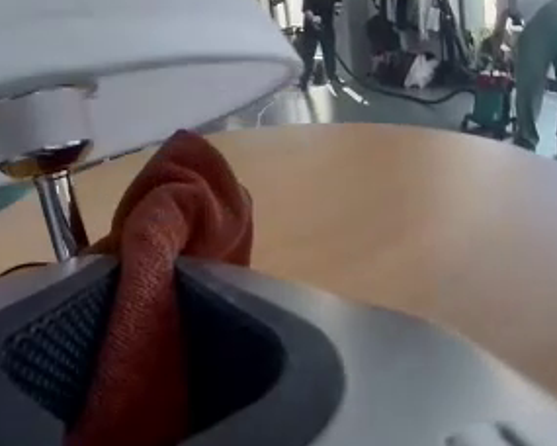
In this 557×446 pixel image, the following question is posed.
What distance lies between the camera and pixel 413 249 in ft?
1.098

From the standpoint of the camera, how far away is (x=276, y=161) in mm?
533

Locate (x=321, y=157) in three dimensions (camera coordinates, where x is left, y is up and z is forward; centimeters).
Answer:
(-7.7, 10.9, 53.4)

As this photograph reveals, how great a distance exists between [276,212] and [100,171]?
0.384m

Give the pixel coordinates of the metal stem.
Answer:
(55, 212)

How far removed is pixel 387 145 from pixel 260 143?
0.788ft

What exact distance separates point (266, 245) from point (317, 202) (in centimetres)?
10.7

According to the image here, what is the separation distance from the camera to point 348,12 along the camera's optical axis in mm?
3695

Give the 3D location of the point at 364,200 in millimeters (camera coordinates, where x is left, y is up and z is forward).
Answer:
(-112, 26, 415)

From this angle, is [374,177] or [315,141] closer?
[374,177]

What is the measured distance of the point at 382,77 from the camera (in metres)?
3.759

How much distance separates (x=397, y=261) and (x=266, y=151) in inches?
13.01

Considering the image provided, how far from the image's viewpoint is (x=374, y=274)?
12.28 inches

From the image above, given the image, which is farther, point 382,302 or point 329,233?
point 329,233

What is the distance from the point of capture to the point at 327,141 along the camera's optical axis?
1.941 feet

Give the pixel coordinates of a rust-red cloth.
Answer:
[176,198]

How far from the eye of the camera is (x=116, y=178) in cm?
50.0

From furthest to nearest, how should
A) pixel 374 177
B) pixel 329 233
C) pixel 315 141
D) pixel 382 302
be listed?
pixel 315 141 > pixel 374 177 > pixel 329 233 > pixel 382 302

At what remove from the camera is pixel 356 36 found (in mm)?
3872
